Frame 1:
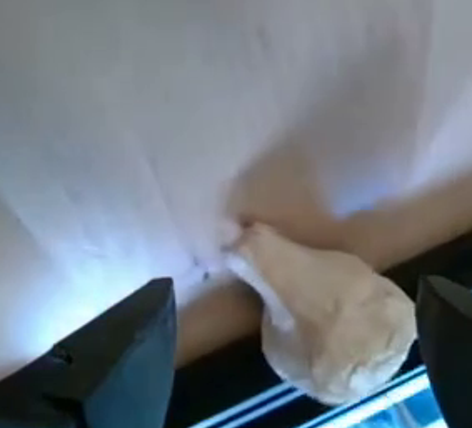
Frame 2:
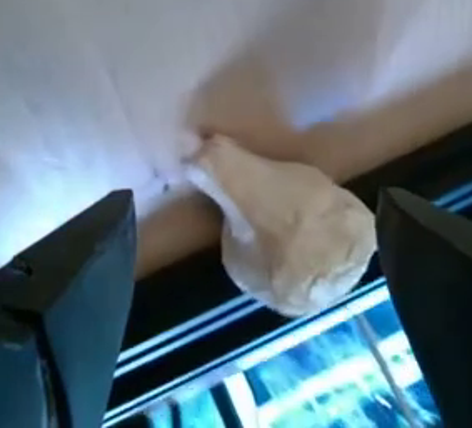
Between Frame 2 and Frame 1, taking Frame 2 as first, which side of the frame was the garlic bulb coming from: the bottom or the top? the top
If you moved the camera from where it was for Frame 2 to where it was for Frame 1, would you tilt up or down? up
